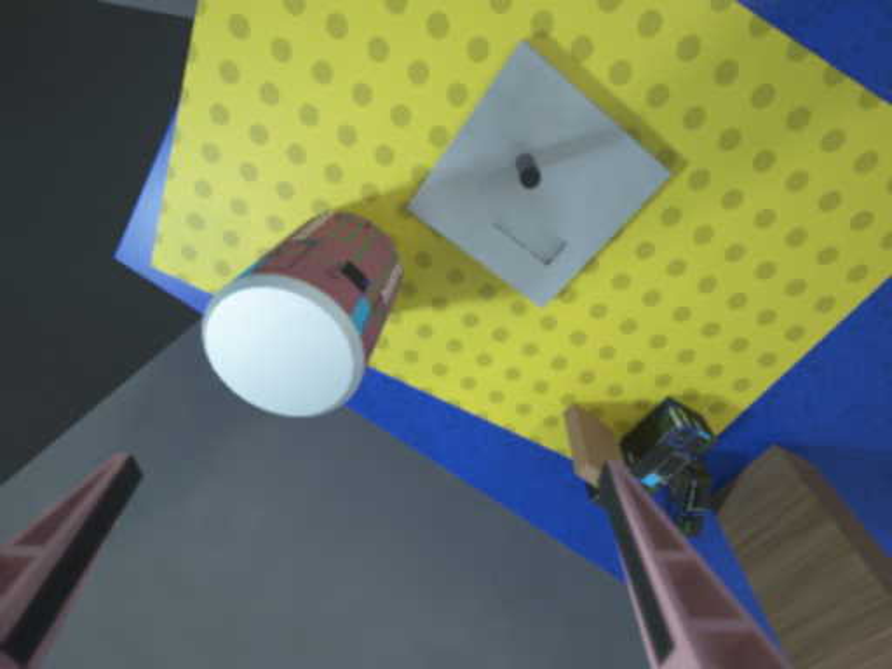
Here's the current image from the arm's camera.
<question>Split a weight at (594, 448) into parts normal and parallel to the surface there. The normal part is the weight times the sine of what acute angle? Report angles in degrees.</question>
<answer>0</answer>
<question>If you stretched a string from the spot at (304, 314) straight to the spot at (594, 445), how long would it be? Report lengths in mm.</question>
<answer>211</answer>
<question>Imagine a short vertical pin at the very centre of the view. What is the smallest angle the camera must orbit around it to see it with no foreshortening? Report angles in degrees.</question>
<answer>60</answer>
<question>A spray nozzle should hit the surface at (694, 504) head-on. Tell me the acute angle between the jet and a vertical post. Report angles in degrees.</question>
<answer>1</answer>
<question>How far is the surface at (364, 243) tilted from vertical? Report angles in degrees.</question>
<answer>0</answer>
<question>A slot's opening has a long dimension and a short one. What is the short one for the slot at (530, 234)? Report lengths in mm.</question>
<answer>17</answer>
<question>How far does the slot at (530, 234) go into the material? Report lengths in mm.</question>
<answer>4</answer>
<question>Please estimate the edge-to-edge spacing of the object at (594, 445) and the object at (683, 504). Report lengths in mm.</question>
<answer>50</answer>
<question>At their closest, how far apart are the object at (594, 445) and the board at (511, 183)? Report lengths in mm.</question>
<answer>84</answer>
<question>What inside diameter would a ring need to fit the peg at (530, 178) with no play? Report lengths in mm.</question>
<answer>10</answer>
